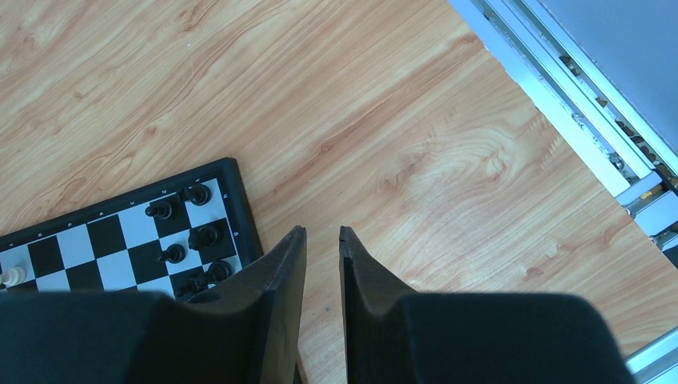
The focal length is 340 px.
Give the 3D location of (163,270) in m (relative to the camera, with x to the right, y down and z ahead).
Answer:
(-0.143, 0.067, 0.284)

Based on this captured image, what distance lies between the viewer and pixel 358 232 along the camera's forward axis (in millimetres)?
277

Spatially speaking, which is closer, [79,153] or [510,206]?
[510,206]

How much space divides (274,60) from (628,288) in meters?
0.321

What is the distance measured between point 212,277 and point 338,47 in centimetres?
21.0

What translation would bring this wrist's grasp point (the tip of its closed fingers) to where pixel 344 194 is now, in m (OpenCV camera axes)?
(0.013, -0.016, 0.130)

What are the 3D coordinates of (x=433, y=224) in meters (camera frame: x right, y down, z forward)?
(0.076, 0.027, 0.268)

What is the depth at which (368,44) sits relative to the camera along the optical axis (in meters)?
0.277

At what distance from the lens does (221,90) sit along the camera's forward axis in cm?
29.6

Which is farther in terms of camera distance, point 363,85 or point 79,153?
point 79,153

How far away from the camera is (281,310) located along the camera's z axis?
0.086 m

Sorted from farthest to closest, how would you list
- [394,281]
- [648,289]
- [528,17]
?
1. [528,17]
2. [648,289]
3. [394,281]

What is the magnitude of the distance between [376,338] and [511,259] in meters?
0.247

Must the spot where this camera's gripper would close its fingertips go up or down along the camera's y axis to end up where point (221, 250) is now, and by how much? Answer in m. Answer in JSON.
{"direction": "down", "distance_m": 0.029}

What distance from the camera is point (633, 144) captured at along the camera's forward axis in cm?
28.4

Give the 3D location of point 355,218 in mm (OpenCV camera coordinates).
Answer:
(16, 23, 277)

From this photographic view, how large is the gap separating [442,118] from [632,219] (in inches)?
6.05

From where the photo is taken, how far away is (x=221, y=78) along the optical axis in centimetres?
29.6

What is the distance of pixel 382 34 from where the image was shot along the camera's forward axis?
0.275 meters

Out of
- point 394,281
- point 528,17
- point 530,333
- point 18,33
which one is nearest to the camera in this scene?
point 530,333

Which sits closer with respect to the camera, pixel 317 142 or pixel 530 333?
pixel 530 333

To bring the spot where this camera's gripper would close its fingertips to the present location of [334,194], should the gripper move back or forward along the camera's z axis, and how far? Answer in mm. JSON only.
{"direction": "forward", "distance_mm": 131}

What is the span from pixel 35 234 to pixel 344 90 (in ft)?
0.993

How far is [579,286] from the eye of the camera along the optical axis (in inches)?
9.87

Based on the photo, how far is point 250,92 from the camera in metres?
0.292

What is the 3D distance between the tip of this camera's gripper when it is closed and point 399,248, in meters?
0.137
